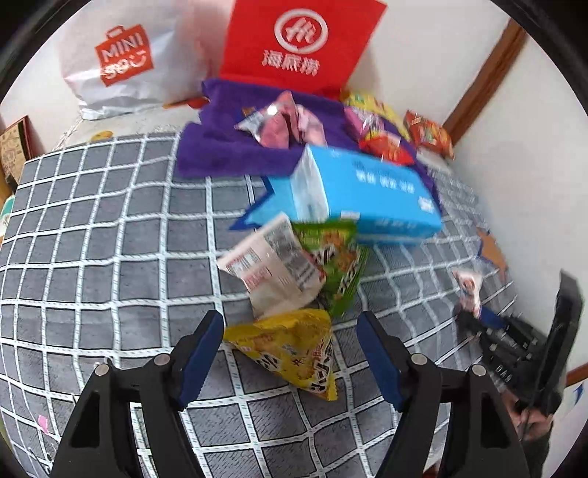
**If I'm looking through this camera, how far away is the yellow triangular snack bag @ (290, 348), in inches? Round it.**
Depth: 5 inches.

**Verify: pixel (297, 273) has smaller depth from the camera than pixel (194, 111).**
yes

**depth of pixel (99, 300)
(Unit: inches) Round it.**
Its depth is about 5 inches.

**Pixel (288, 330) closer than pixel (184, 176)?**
yes

